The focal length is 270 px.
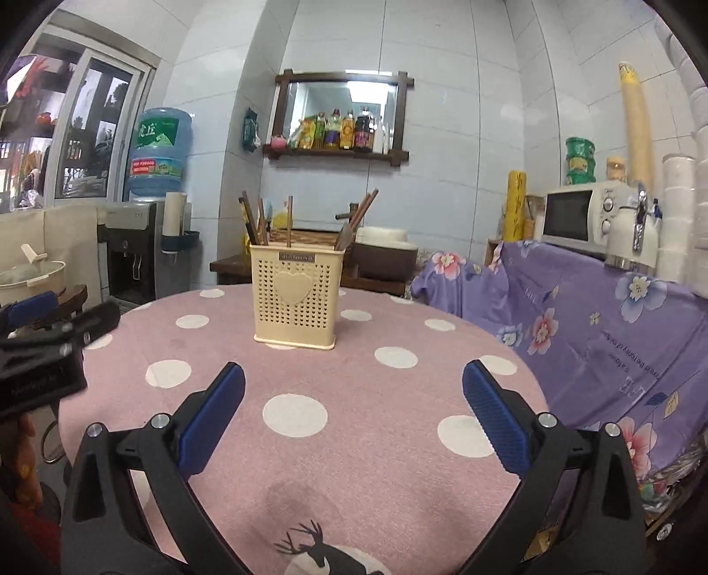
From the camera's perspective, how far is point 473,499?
0.157 m

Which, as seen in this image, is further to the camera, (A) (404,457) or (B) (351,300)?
(B) (351,300)

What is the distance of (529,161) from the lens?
3.801ft

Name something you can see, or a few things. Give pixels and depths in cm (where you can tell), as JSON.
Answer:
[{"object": "purple floral cloth", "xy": [598, 319]}, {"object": "white microwave", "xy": [580, 215], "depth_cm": 69.0}]

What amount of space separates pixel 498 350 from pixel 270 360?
40.5 cm

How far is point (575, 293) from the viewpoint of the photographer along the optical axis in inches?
23.22

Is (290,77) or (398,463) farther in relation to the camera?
(290,77)

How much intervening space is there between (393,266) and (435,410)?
692 millimetres

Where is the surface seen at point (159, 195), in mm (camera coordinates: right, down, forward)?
(-803, -375, 875)

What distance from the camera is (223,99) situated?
0.908m

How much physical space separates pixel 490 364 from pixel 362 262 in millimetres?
648

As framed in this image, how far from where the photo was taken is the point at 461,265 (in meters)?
0.931

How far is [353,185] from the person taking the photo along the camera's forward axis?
4.434 feet

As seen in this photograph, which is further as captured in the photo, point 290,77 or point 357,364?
point 290,77

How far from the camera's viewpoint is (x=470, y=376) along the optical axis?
0.334 ft

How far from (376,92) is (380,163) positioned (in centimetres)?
44.1

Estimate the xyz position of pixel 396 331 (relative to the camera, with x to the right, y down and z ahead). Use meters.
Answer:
(0.083, 0.089, 0.517)

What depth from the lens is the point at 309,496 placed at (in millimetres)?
162
